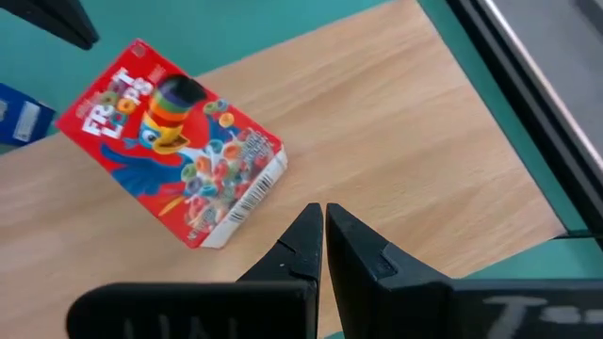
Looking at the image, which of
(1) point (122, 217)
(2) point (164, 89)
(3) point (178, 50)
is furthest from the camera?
(3) point (178, 50)

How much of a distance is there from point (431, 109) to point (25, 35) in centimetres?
37.8

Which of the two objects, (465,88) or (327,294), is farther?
(465,88)

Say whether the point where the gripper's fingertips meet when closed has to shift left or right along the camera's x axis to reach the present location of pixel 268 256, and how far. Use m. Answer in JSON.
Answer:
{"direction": "left", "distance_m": 0.018}

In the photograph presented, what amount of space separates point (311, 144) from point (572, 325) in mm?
178

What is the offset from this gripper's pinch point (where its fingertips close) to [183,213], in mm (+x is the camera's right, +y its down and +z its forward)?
(-72, 5, 51)

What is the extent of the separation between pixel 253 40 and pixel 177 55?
0.235 feet

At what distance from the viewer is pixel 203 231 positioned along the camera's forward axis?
0.157 meters

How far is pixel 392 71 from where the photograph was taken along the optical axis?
8.57 inches

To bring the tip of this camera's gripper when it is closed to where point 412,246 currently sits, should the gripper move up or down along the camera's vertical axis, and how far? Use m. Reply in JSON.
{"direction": "down", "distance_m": 0.029}

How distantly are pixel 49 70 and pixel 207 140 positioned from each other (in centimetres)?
23.0

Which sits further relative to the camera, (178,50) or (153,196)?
(178,50)

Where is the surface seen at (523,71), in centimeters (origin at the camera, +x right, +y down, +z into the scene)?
(17.8, -7.8, 24.1)

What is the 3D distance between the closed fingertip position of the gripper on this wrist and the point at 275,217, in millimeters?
95

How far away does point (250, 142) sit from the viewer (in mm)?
169

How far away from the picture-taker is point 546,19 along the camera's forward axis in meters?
0.263

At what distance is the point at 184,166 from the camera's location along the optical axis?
16.8 cm

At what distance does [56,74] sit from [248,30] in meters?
0.185

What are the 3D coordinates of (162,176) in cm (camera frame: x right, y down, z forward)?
(-7.5, 0.4, 16.7)

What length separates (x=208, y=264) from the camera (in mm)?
196

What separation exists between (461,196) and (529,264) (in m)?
0.082

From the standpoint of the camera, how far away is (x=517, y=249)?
18.5 cm

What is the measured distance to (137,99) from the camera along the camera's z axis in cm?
18.0

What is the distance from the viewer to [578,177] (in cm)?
21.8

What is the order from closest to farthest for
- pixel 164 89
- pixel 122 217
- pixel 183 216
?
pixel 183 216 < pixel 164 89 < pixel 122 217

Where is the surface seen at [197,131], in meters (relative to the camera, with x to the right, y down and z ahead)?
(-0.058, -0.021, 0.172)

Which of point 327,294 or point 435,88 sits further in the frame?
point 435,88
